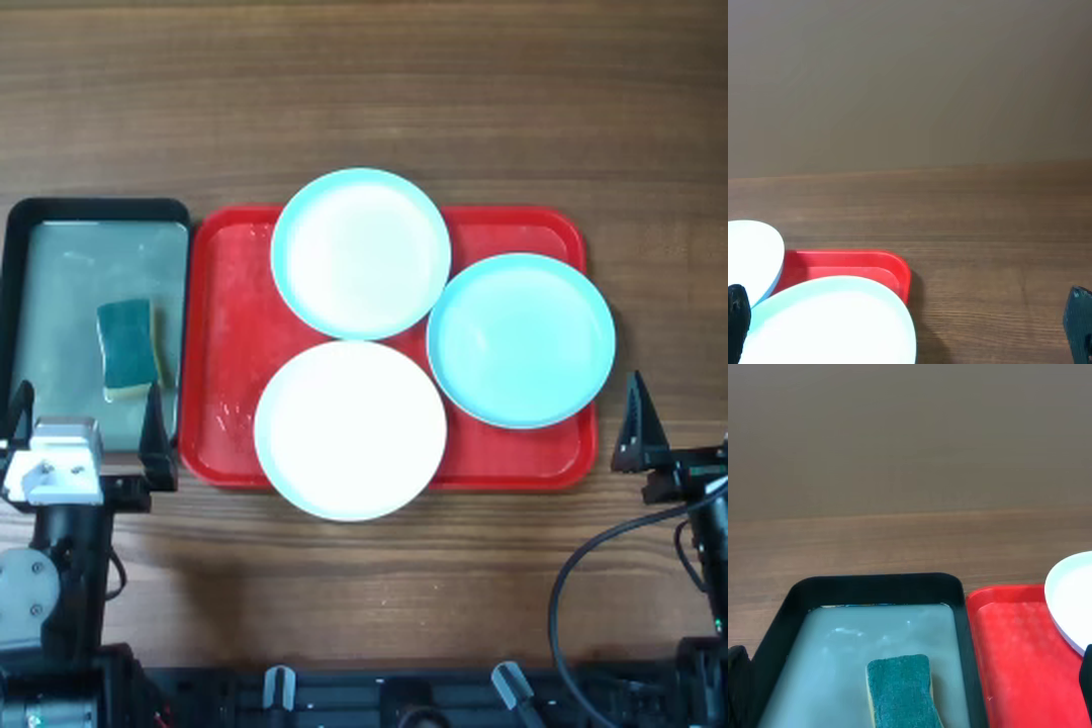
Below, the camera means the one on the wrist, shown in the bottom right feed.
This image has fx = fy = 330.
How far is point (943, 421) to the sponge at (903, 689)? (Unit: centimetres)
44.4

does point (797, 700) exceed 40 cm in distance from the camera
nope

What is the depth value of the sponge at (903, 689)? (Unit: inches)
9.9

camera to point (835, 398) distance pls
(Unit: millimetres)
535

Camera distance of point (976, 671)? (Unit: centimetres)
25.7

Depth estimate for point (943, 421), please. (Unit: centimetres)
55.2

